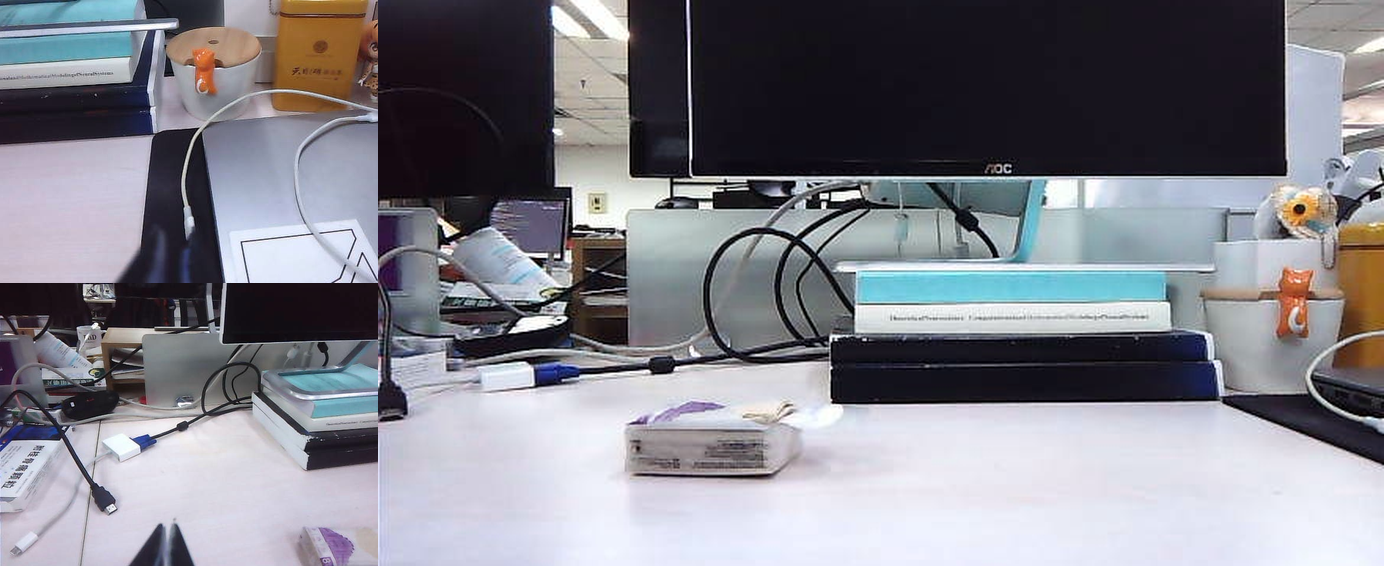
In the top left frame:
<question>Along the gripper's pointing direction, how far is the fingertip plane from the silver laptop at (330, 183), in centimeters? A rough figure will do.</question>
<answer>Around 15 cm to go.</answer>
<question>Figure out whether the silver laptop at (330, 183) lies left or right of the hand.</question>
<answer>From what I can see, right.</answer>
